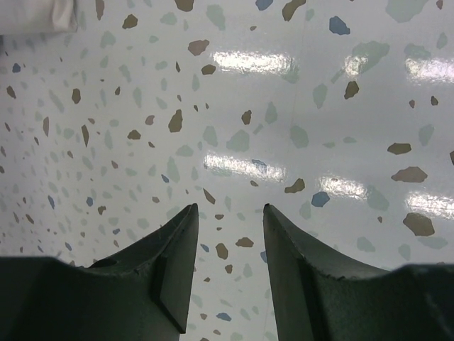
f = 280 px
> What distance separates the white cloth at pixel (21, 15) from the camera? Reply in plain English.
The white cloth appears at a camera distance of 11.8 in.
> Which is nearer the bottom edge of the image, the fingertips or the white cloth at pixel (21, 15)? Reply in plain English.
The fingertips are closer to the bottom edge than the white cloth at pixel (21, 15).
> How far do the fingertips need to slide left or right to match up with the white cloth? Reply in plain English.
The side offset from the fingertips to the white cloth works out to 8.9 in left.
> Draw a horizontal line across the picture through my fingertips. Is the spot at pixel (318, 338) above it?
No.
